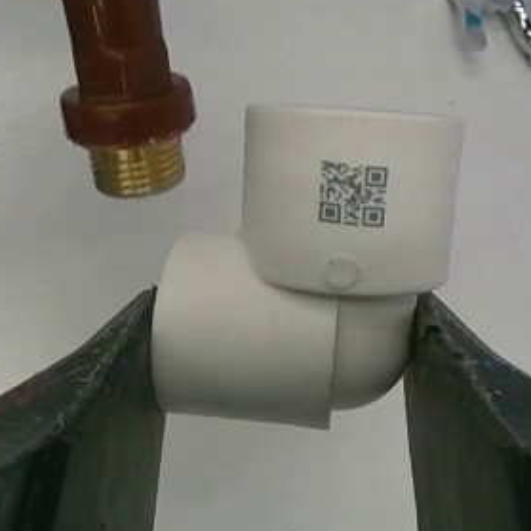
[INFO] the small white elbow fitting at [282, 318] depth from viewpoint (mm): 119
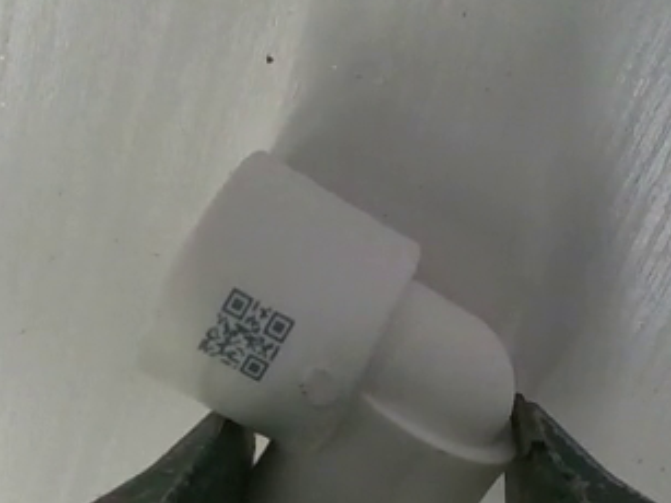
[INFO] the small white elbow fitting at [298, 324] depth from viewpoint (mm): 110
